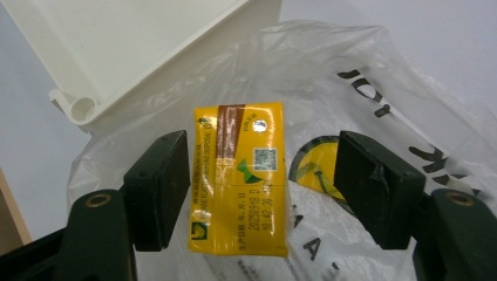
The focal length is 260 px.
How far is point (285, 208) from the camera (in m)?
0.101
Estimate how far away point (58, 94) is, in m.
0.158
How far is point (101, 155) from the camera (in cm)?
14.8
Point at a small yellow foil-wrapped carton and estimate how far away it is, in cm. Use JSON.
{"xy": [238, 220], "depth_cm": 10.0}
